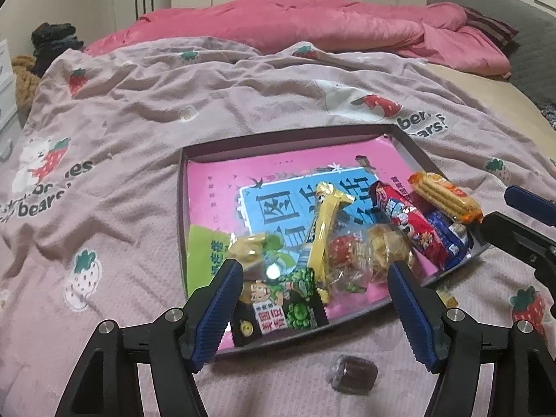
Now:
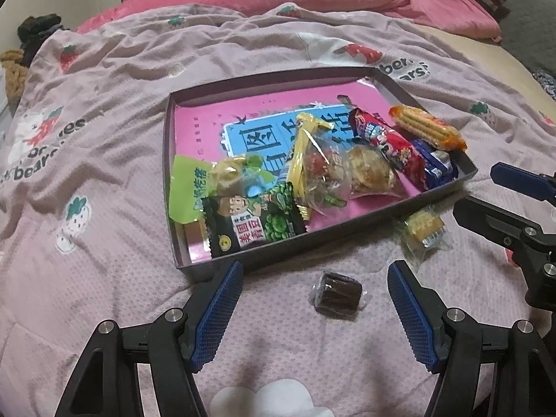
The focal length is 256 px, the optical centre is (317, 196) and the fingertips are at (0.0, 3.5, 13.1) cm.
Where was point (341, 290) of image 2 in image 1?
[358, 374]
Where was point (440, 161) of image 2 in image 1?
[458, 236]
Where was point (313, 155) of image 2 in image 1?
[336, 242]
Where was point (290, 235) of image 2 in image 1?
[311, 322]
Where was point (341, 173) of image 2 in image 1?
[364, 263]
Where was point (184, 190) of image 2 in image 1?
[201, 266]
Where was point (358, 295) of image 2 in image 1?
[373, 377]
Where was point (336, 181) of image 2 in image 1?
[359, 271]
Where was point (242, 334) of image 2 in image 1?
[262, 409]
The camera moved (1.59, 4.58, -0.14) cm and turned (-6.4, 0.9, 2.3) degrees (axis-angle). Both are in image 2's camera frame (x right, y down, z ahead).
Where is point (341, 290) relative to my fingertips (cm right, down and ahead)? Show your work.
In image 1: (358, 374)
Lens distortion: too large to triangulate
Depth by eye ~ 16.6 cm
Right of the camera ~ 1.6 cm
Down from the camera ~ 6.4 cm
Offset = (right, down, depth) - fingertips = (1.6, 6.4, 16.6) - (0.0, 3.5, 13.1) = (1.6, 2.9, 3.5) cm
Would the fingertips close on that exact spot? no
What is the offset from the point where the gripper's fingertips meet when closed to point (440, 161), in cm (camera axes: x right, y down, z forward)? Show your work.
In image 1: (458, 236)
Lens distortion: too large to triangulate
Depth by eye ~ 24.3 cm
Right of the camera ~ 12.9 cm
Down from the camera ~ -3.7 cm
Offset = (right, down, depth) - fingertips = (12.9, -3.7, 24.3) - (0.0, 3.5, 13.1) = (12.9, -7.2, 11.2) cm
Would the fingertips close on that exact spot? no
